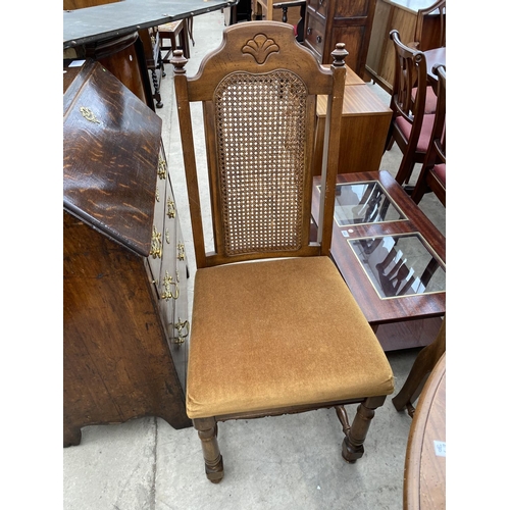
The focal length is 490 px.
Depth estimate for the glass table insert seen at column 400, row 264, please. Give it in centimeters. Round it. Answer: about 169 cm
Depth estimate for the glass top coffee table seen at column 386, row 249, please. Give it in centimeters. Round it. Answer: about 174 cm
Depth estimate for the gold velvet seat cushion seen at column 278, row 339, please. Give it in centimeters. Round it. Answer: about 128 cm
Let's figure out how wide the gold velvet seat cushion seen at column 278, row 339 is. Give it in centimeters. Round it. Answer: about 49 cm
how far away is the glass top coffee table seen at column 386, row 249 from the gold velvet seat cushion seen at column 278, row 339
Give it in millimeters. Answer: about 655 mm
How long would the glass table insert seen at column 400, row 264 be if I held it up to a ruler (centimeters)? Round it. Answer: about 35 cm
